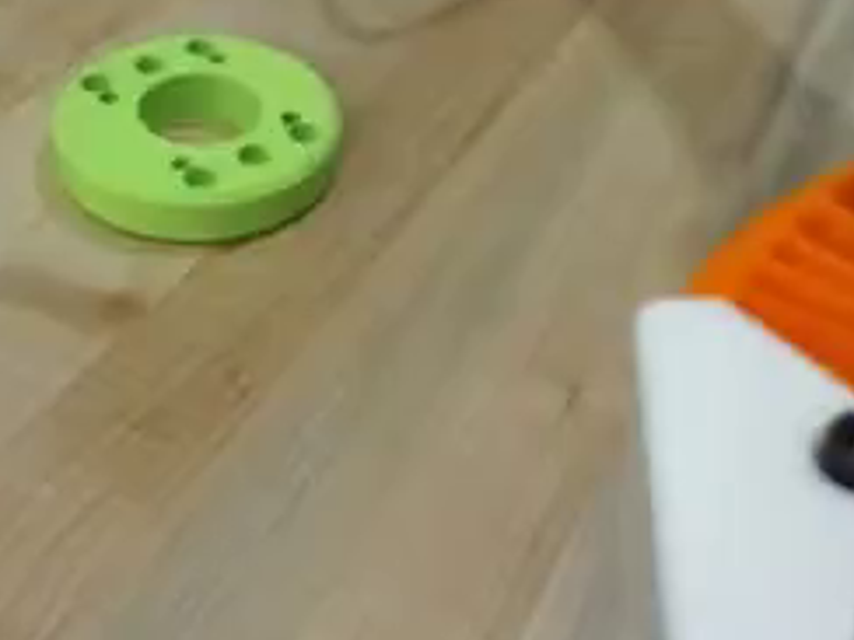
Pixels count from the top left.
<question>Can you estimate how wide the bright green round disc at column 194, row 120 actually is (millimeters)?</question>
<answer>85mm.</answer>
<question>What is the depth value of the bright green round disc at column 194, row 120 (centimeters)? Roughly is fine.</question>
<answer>42cm.</answer>
